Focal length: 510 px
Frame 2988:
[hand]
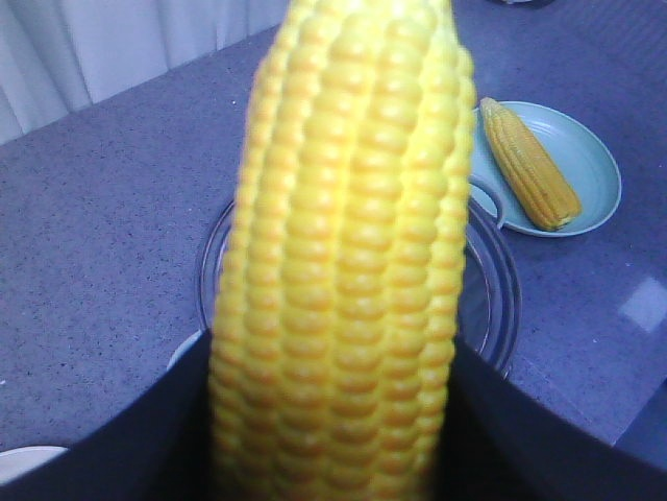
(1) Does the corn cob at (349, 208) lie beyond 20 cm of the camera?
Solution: No
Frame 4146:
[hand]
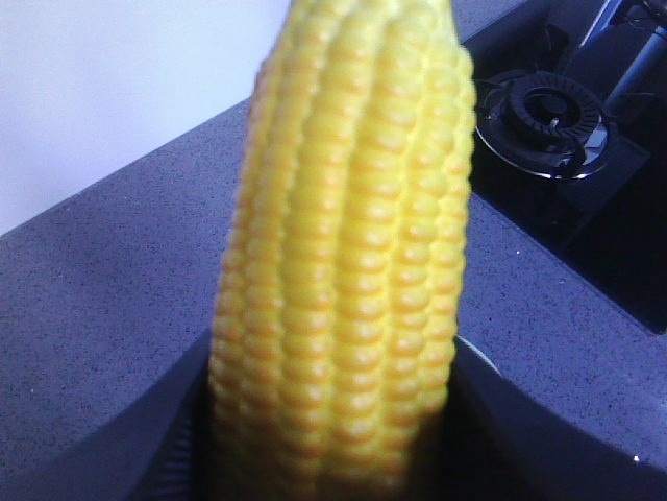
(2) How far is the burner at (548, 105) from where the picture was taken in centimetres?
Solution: 62.0 cm
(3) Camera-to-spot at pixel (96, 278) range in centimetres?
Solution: 50.4 cm
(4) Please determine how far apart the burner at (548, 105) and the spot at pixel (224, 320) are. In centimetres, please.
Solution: 62.6 cm
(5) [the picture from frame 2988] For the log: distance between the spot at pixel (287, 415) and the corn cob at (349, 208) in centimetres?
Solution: 3.6 cm
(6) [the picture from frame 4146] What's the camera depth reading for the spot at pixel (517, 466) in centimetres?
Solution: 6.6 cm
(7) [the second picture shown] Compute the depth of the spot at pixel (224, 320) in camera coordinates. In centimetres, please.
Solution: 9.0 cm
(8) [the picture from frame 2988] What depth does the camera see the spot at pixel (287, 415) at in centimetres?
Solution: 8.5 cm
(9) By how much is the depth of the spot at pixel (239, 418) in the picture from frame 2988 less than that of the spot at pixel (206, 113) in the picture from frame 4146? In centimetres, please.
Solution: 53.3 cm
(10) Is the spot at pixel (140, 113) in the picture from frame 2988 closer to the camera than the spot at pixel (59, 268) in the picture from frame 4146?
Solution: No
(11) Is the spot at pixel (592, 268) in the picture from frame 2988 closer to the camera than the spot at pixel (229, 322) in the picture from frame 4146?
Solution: No
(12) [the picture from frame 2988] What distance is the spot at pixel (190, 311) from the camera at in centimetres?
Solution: 48.9 cm
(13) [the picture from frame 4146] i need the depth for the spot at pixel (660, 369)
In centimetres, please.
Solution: 48.4 cm
